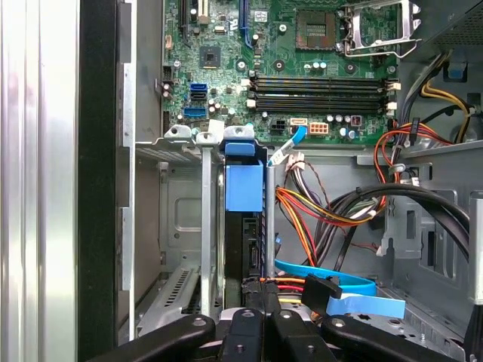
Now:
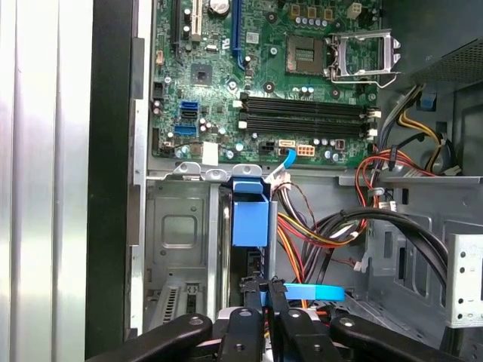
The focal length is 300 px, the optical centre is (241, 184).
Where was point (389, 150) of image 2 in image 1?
[411, 123]
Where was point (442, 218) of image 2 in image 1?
[468, 189]
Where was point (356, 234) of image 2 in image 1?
[374, 212]
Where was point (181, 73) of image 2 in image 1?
[190, 56]
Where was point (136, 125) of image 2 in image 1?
[125, 89]
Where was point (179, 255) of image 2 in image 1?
[192, 238]
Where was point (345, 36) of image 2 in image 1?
[359, 7]
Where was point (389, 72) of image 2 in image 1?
[408, 39]
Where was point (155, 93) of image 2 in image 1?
[165, 76]
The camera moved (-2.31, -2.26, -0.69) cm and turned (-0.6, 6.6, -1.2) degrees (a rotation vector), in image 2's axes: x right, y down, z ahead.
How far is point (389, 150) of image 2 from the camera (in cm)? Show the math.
Same point in image 1: (411, 123)
Lens distortion: small
Without the rotation = (411, 123) rotated by (0.6, -6.6, 1.2) degrees = (369, 126)
Disparity in y = 126 − 150 = -24 px
Pixels from centre = 126 − 184 = -58 px
Depth = (focal length × move down − pixels from centre × move ahead) / disparity = (300 × (-2.26) − (-58) × (-0.69)) / (-24) = (-678 − 40.02) / (-24) = -718.02 / (-24) = 29.9 cm
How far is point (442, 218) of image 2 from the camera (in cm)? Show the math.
Same point in image 1: (468, 189)
Lens distortion: small
Without the rotation = (468, 189) rotated by (0.6, -6.6, 1.2) degrees = (418, 190)
Disparity in y = 190 − 218 = -28 px
Pixels from centre = 190 − 184 = 6 px
Depth = (focal length × move down − pixels from centre × move ahead) / disparity = (300 × (-2.26) − 6 × (-0.69)) / (-28) = (-678 − (-4.14)) / (-28) = -673.86 / (-28) = 24.1 cm
